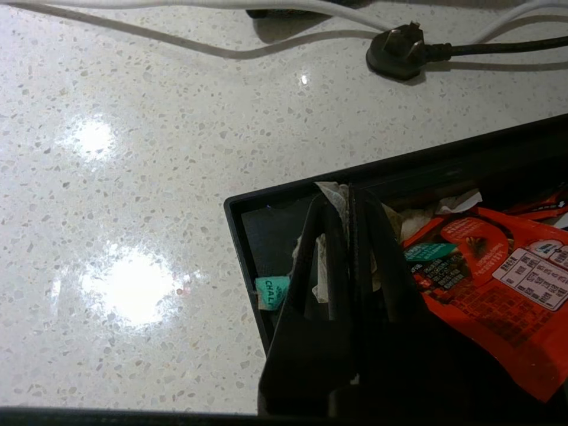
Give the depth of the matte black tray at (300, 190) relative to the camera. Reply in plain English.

The range from the camera to the matte black tray at (300, 190) is 216 mm.

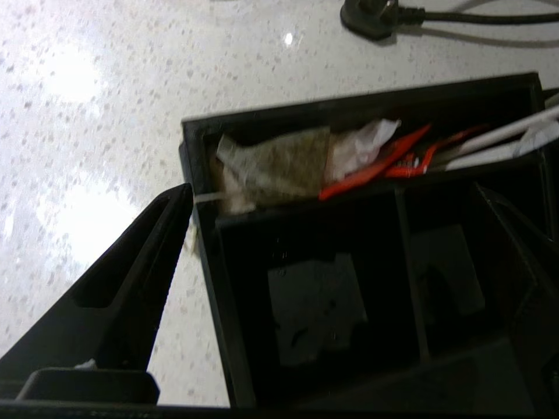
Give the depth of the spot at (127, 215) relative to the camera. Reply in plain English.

The range from the camera to the spot at (127, 215) is 221 mm.

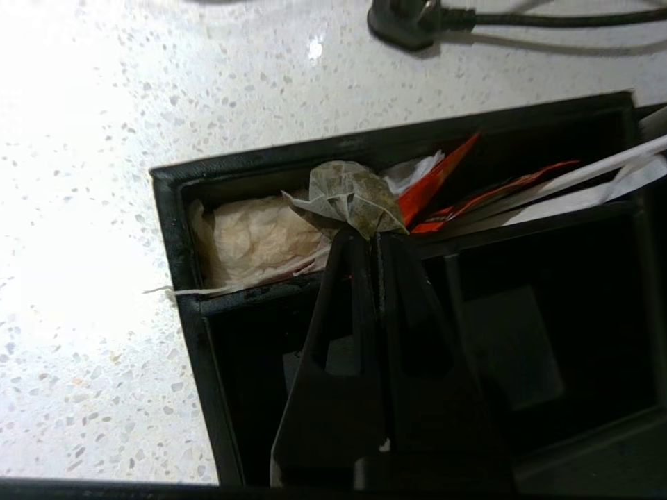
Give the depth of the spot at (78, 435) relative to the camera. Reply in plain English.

The range from the camera to the spot at (78, 435) is 184 mm.

